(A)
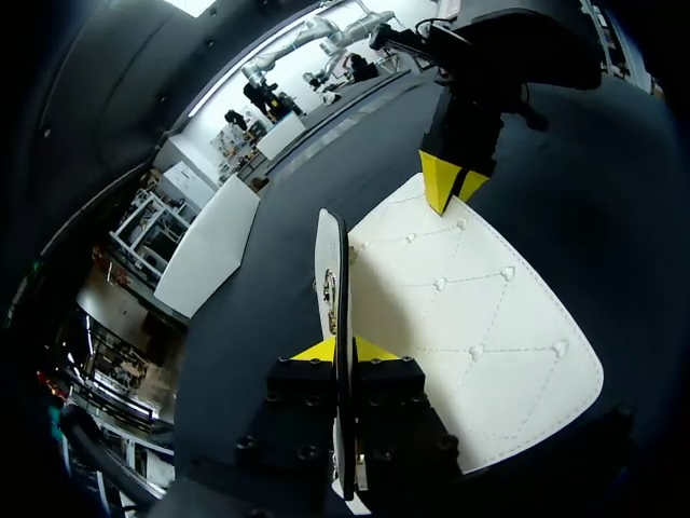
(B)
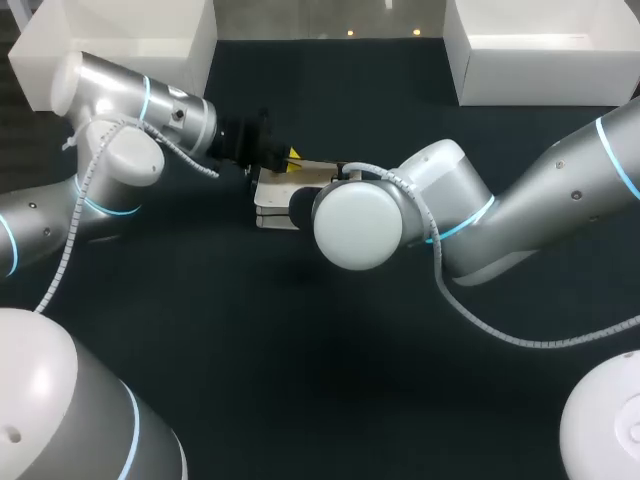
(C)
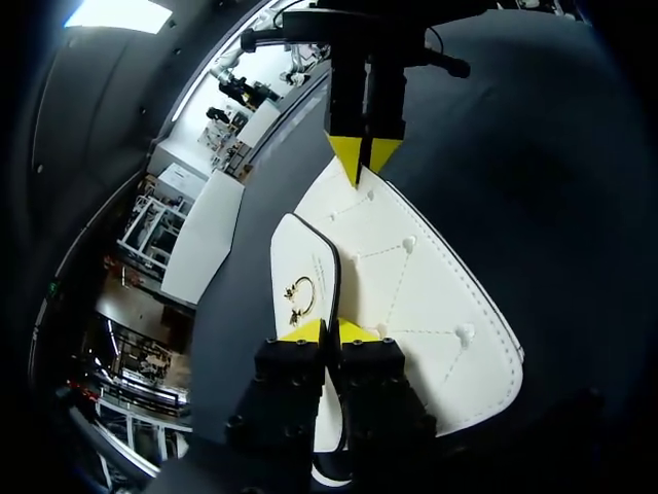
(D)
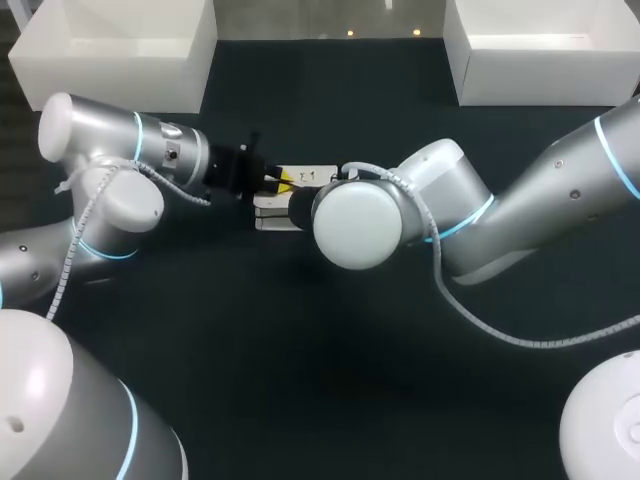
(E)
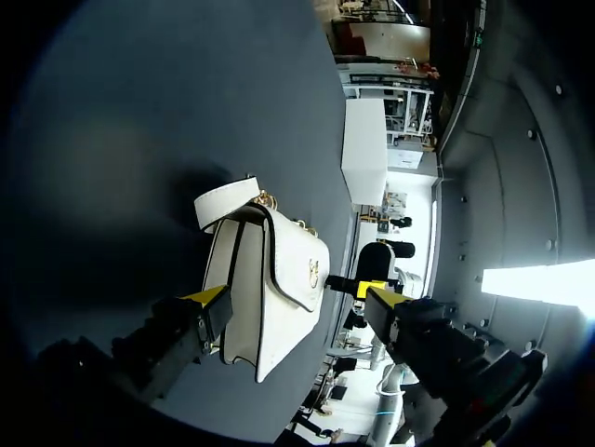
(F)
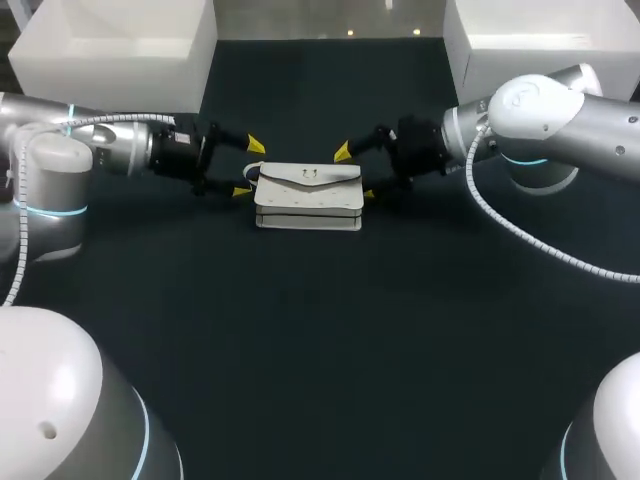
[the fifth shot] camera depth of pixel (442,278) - 4.43 m
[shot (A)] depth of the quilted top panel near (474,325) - 0.10 m
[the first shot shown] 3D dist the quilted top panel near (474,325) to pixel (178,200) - 5.33 m
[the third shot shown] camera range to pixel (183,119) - 4.09 m
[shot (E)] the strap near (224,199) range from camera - 0.12 m
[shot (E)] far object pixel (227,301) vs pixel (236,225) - Pixel (236,225)
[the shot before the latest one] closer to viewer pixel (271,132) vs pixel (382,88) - Pixel (271,132)
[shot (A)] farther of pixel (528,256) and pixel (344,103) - Pixel (344,103)
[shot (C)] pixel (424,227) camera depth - 0.09 m
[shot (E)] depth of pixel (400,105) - 3.11 m
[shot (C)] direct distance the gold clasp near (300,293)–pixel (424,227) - 0.09 m
